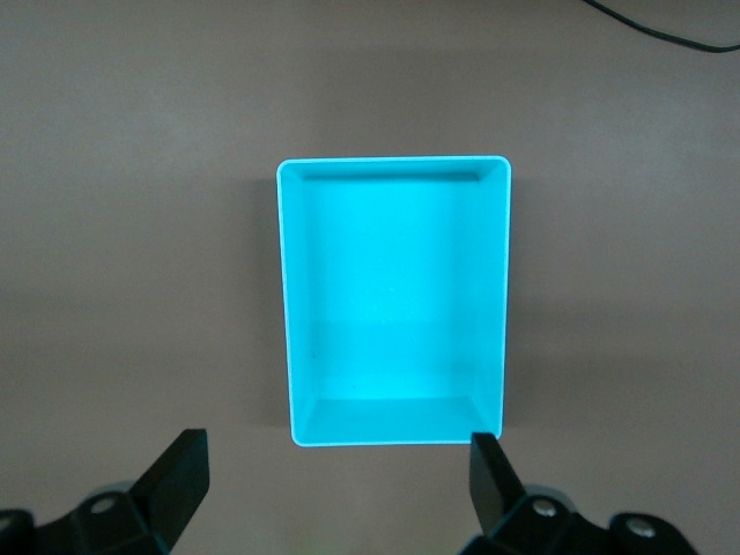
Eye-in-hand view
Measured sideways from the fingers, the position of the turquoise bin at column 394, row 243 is 1.7 in right.
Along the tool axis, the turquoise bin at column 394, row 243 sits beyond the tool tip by 16.1 in.
